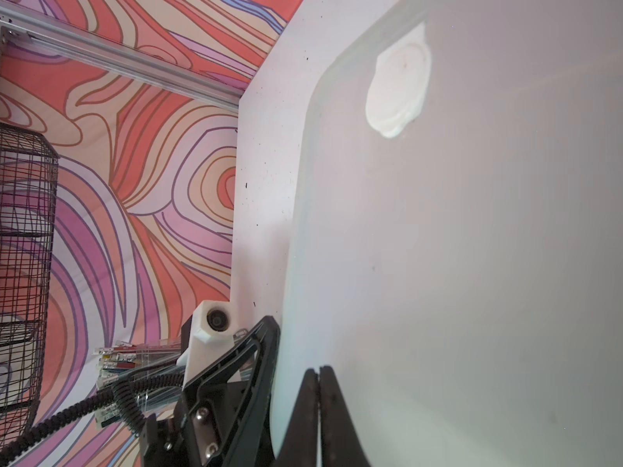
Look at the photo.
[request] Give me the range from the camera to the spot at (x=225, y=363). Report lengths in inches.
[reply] 7 in
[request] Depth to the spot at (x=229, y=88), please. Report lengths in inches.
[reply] 22 in
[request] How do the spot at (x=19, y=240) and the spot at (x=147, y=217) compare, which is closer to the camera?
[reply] the spot at (x=19, y=240)
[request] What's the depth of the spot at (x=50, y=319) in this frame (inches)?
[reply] 17 in
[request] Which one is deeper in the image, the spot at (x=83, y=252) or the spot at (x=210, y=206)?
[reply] the spot at (x=210, y=206)
